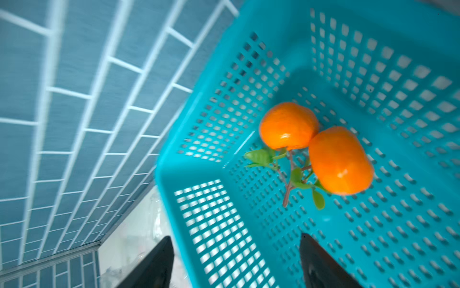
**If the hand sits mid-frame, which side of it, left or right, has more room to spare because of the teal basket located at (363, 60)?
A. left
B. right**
A. left

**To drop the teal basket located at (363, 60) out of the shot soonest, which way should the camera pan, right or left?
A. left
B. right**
A. left

